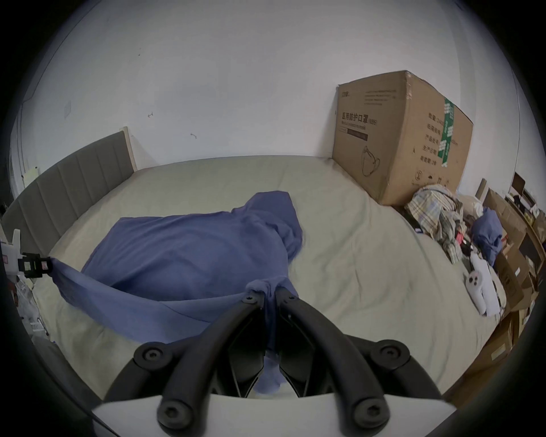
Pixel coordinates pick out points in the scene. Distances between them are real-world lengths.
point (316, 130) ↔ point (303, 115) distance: 126mm.
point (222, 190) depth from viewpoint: 571mm.
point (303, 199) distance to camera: 525mm.
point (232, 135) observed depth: 924mm.
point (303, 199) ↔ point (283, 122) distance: 644mm.
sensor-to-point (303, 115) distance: 860mm.
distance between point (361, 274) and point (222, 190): 514mm.
